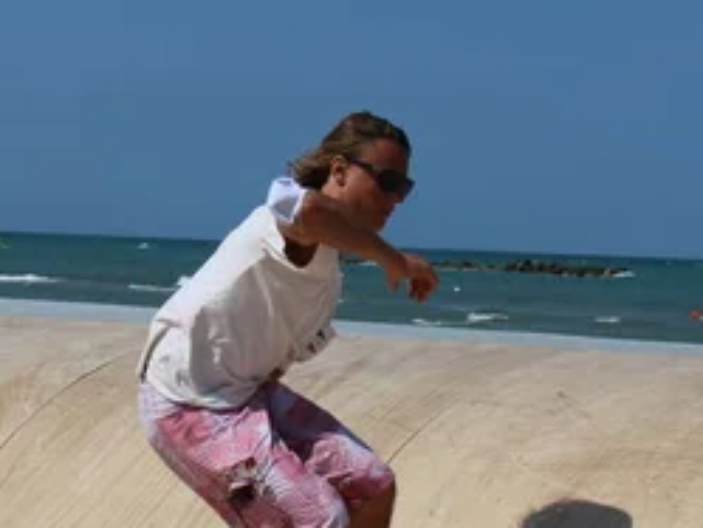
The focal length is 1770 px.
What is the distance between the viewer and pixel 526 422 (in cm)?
497

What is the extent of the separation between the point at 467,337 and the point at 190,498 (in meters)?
1.44

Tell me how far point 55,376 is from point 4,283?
48383mm

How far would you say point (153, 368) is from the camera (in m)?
4.00

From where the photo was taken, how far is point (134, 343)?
629cm

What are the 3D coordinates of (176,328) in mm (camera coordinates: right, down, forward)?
(-391, 145, 3952)

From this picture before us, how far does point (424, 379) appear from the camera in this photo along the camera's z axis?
17.9 ft

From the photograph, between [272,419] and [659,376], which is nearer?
[272,419]

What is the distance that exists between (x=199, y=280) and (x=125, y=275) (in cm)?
5774

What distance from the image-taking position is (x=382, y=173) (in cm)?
391

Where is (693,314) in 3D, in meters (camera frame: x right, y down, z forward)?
(8.89, 1.33, 46.17)

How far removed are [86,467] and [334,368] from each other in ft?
2.82

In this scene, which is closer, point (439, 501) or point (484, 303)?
point (439, 501)

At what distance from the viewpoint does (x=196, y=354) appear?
3925mm

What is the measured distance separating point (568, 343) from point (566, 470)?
1.34 m

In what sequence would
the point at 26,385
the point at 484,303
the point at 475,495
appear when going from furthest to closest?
the point at 484,303
the point at 26,385
the point at 475,495

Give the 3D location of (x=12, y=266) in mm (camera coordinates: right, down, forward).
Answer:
(-12959, 111, 67685)

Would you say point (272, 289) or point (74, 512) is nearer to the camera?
point (272, 289)

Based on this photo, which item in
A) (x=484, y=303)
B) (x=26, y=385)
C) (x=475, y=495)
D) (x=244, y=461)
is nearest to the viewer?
(x=244, y=461)

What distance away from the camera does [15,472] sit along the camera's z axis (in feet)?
18.4

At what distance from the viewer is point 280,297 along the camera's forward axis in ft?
12.8

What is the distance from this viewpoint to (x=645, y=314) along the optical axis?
4535cm

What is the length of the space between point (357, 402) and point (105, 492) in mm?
810
